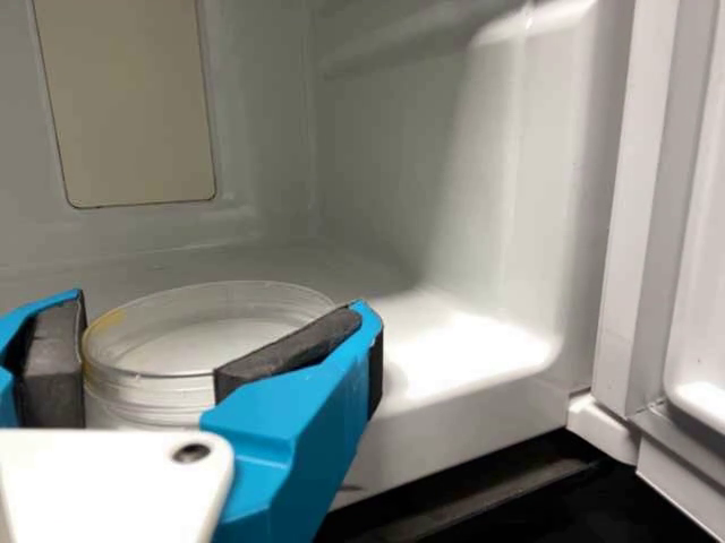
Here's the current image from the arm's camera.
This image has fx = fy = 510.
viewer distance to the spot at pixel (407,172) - 294 millimetres
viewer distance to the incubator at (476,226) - 237 millimetres
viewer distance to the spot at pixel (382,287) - 293 millimetres
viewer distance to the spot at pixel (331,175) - 403 millimetres
